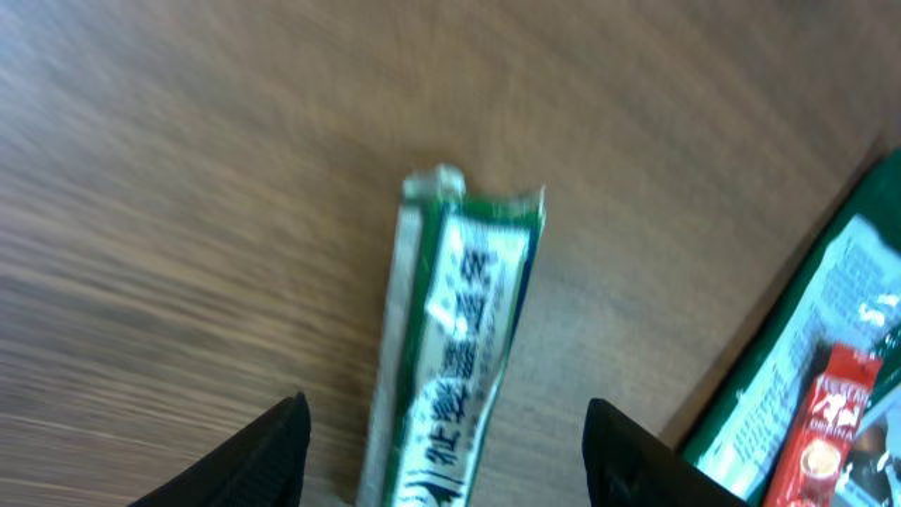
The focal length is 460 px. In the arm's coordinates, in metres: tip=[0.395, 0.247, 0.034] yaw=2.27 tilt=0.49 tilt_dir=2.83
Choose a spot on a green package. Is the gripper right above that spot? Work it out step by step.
Green package: at (468, 237)
Spot straight below the gripper: (423, 393)
Error right in the picture ≈ 0.010 m
Error up in the picture ≈ 0.036 m
Picture right, in the arm's axes = (cos(yaw), sin(yaw)) = (cos(2.27), sin(2.27)) = (-0.644, 0.765)
Picture up, in the arm's axes = (-sin(yaw), cos(yaw)) = (-0.765, -0.644)
Move = error right · picture right + error up · picture up = 0.010 · (-0.644, 0.765) + 0.036 · (-0.765, -0.644) = (-0.034, -0.016) m
New position = tip + move = (0.395, 0.247) + (-0.034, -0.016) = (0.361, 0.231) m
Length of the move = √((-0.034)² + (-0.016)²) = 0.038 m
Lined up (within 0.02 m)? 0.038 ≥ 0.02, so no
